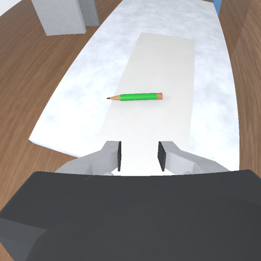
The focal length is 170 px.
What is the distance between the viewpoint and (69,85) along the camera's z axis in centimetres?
47.0

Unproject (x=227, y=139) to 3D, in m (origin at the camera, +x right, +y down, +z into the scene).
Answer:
(0.227, 0.021, 0.359)

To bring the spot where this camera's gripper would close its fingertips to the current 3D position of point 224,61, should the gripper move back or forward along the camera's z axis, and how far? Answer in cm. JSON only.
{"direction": "forward", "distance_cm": 35.3}

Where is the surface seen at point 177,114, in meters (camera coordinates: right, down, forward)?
(0.112, -0.038, 0.397)

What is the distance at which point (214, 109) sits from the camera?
39.9 cm

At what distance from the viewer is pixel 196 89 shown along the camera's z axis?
43.1cm

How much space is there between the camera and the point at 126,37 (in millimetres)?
566

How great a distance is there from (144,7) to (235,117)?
2.246 ft

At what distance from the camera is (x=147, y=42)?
53.9 cm

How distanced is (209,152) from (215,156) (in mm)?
18

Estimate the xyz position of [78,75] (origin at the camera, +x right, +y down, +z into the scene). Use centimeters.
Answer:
(-15.6, -16.5, 48.6)

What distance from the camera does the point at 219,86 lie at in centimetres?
43.3

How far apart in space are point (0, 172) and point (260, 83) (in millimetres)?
1696

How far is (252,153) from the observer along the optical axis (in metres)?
0.627

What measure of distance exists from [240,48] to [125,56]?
861 mm

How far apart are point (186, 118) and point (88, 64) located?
339 mm

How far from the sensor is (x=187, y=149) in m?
0.355

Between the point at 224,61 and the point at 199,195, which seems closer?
the point at 199,195

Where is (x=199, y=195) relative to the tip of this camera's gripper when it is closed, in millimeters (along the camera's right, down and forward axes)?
(16, 7, -78)

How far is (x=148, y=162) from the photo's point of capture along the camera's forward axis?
1.142 feet

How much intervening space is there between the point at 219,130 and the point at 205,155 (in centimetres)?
7.7
